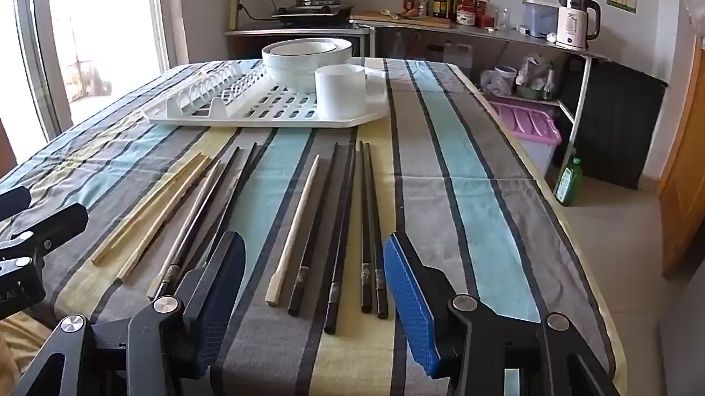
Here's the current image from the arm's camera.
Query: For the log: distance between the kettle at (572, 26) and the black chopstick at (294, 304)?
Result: Around 146.4 centimeters.
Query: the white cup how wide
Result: I'd put it at 6.3 centimeters.
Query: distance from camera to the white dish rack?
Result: 49.9 centimeters from the camera.
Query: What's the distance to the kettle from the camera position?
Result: Estimated at 96.0 centimeters.
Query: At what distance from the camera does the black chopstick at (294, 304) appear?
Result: Around 19.5 centimeters.
